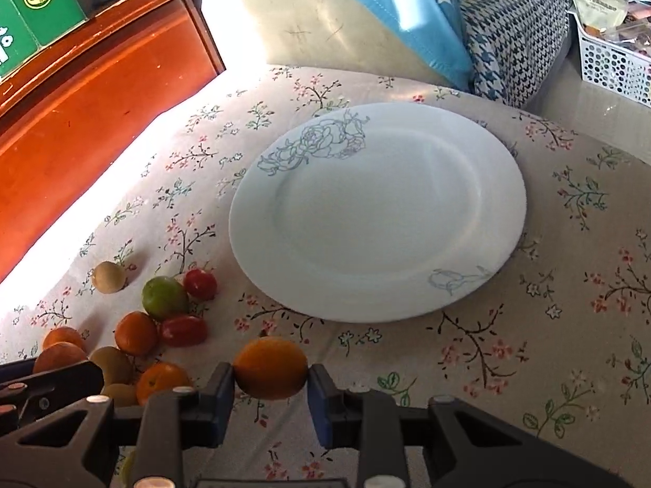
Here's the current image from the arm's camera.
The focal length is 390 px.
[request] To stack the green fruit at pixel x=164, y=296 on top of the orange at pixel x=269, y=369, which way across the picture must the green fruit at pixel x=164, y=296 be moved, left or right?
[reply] right
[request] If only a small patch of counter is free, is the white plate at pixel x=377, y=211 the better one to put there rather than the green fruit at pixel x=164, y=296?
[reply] no
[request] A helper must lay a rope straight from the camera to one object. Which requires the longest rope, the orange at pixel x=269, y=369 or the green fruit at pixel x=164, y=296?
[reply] the green fruit
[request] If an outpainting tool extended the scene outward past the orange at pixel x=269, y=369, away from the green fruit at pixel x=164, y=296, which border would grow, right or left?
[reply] right
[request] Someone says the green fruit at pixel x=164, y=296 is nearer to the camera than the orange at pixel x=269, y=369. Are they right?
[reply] no
